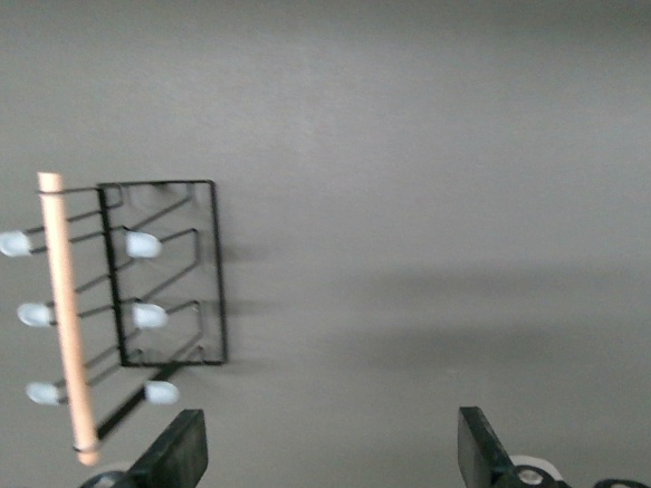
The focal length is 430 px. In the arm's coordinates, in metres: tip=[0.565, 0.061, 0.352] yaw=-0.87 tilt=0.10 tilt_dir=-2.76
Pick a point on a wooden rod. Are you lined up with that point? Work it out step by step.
Wooden rod: at (50, 181)
Going straight down, the gripper lands at: (361, 270)
Offset right in the image ≈ -0.219 m
Offset up in the image ≈ 0.104 m
Image right, in the arm's axes = (cos(yaw), sin(yaw)) = (cos(-0.87), sin(-0.87)) = (0.645, -0.764)
Image up, in the arm's axes = (-sin(yaw), cos(yaw)) = (0.764, 0.645)
Move = offset right × image right + offset up × image up = -0.219 × (0.645, -0.764) + 0.104 × (0.764, 0.645) = (-0.062, 0.234) m
Goal = tip + move = (0.565, 0.061) + (-0.062, 0.234) = (0.503, 0.295) m
Distance to move = √((-0.062)² + 0.234²) = 0.242 m
Lined up (within 0.02 m)? 0.242 ≥ 0.02, so no
